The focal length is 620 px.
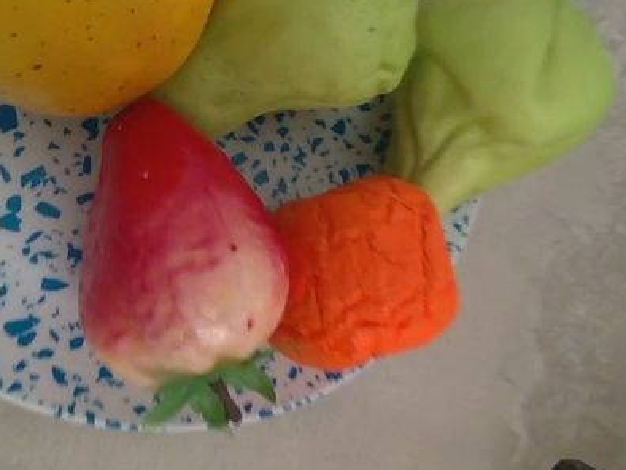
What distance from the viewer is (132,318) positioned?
13.2 centimetres

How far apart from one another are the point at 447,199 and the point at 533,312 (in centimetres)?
10.4

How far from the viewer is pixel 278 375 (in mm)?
201

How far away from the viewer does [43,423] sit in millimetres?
172

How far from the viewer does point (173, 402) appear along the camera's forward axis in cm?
15.4

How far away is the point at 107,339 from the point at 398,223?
0.264 ft

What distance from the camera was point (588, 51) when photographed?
0.198 metres

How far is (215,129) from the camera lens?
0.177 metres

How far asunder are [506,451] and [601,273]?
0.102 metres

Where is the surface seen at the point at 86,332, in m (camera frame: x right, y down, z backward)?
(-0.054, 0.023, -0.143)

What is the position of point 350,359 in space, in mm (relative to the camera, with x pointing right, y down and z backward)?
(10, 33, -164)

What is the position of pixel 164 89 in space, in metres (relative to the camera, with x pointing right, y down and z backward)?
(-0.041, -0.040, -0.169)

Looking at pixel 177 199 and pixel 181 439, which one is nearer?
pixel 177 199

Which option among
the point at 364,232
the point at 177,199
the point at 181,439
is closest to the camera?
the point at 177,199

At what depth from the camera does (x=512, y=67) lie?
0.610 ft

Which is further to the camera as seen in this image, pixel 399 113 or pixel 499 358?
pixel 499 358

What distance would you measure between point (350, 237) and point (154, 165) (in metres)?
0.053

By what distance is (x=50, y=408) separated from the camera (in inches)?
6.30

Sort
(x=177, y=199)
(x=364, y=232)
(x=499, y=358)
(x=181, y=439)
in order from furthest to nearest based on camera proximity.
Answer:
1. (x=499, y=358)
2. (x=181, y=439)
3. (x=364, y=232)
4. (x=177, y=199)

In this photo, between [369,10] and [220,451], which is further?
[220,451]

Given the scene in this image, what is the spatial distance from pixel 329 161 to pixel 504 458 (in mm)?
151

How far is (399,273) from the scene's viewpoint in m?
0.164

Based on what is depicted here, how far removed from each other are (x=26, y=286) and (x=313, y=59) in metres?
0.100
